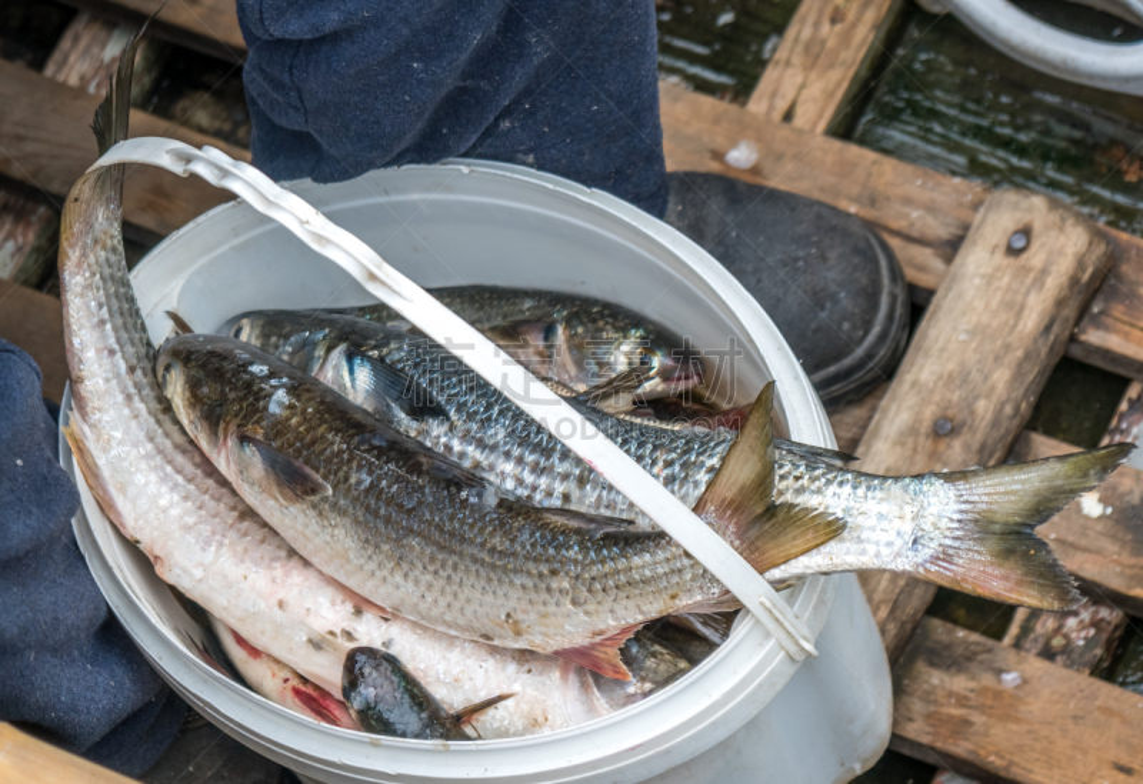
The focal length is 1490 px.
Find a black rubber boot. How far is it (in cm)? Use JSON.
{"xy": [805, 274], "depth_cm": 84.2}
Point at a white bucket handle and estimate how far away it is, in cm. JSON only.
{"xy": [486, 366], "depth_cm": 53.4}
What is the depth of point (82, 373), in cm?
68.3
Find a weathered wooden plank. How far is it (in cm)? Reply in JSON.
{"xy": [982, 359], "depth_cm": 79.8}
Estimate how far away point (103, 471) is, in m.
0.68
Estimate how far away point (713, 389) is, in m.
0.75
